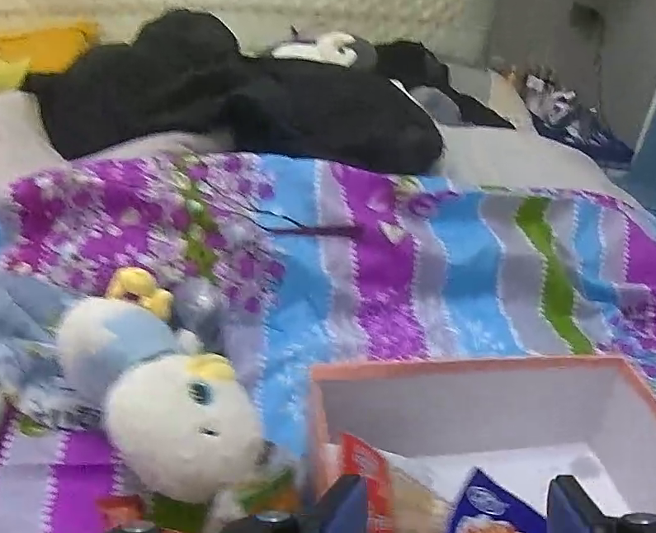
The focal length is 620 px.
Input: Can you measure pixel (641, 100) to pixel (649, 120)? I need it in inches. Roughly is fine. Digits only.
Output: 3
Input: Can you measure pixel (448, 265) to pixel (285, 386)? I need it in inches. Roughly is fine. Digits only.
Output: 11
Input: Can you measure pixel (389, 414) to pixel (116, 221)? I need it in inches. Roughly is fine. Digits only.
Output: 15
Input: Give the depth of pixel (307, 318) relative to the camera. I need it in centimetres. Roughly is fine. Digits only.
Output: 72
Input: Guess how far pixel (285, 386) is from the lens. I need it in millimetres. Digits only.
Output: 620
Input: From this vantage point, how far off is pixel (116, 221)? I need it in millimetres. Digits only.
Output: 686
